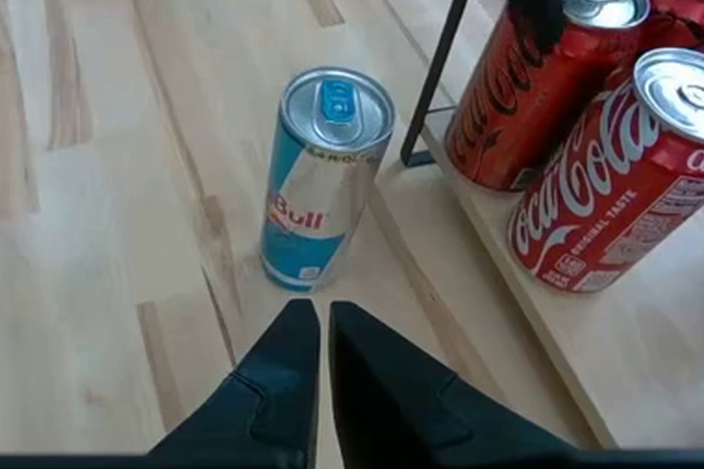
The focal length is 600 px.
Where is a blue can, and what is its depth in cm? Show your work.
Location: (325, 178)
Endpoints: (269, 171), (369, 188)
Size in the image = √((369 - 269)² + (188 - 171)²) = 101 px
True size ≈ 4.9 cm
Distance = focal length × true size / size in the image = 600 × 4.9 / 101 = 29.1 cm
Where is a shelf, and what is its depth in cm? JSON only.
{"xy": [616, 354], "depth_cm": 31.3}
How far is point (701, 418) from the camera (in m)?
0.298
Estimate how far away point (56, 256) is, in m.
0.364
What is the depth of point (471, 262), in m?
0.389
